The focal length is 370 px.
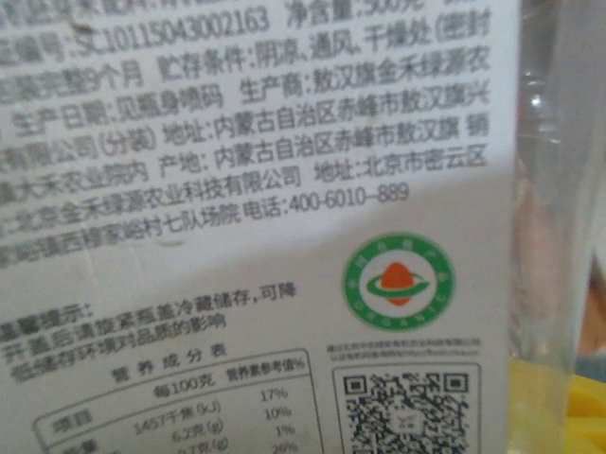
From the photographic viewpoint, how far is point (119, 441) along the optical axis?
0.177 feet

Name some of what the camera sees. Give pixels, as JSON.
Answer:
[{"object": "large white printed label", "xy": [246, 218]}]
